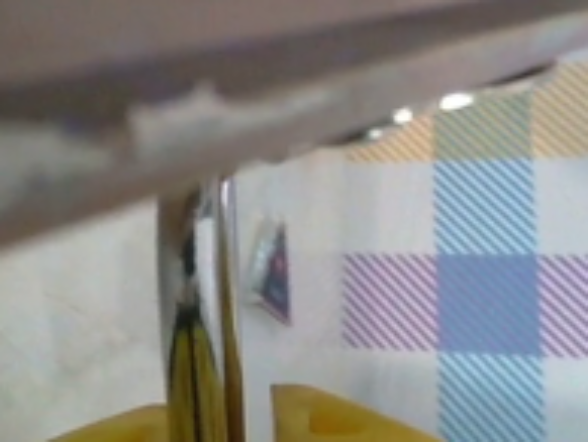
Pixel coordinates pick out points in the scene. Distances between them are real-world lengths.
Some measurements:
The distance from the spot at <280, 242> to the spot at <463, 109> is 14.2 inches.
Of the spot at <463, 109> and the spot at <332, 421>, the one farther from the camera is the spot at <463, 109>.
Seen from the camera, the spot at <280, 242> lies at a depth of 17.3 inches.
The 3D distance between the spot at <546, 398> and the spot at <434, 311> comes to 4.6 inches.
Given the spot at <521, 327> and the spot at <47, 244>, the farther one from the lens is the spot at <521, 327>.
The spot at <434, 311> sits 28.4 inches from the camera.
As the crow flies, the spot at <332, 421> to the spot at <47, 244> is 6.1 inches.
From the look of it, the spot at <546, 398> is 27.3 inches from the camera.
